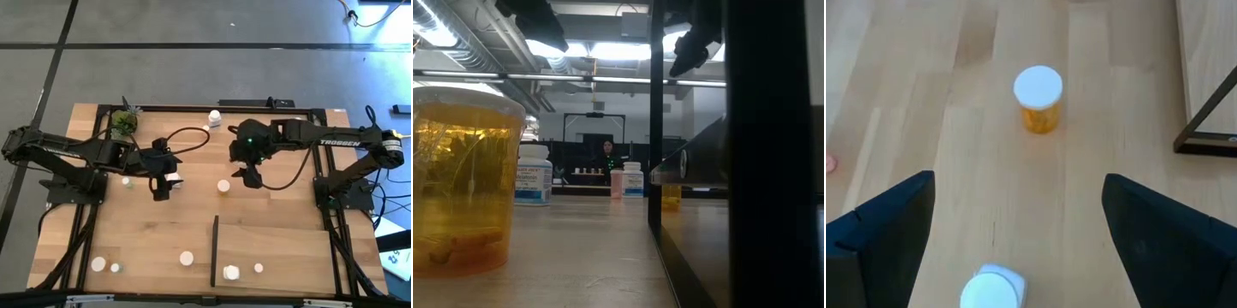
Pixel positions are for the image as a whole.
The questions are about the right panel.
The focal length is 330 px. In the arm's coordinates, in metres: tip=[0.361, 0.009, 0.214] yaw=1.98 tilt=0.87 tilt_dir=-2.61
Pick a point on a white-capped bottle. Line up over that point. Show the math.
White-capped bottle: pixel (992, 290)
Spot straight below the gripper: (1039, 270)
Offset right in the picture ~ -0.031 m
Offset up in the picture ~ -0.020 m
Picture right, in the arm's axes = (cos(yaw), sin(yaw)) = (cos(1.98), sin(1.98)) = (-0.398, 0.917)
Picture up, in the arm's axes = (-sin(yaw), cos(yaw)) = (-0.917, -0.398)
Move = offset right * picture right + offset up * picture up = -0.031 * (-0.398, 0.917) + (-0.020) * (-0.917, -0.398) = (0.031, -0.020) m
Goal = tip + move = (0.361, 0.009) + (0.031, -0.020) = (0.392, -0.011) m
Length of the move = sqrt(0.031**2 + (-0.020)**2) = 0.037 m
Lined up already (within 0.02 m)? 0.037 >= 0.02, so no
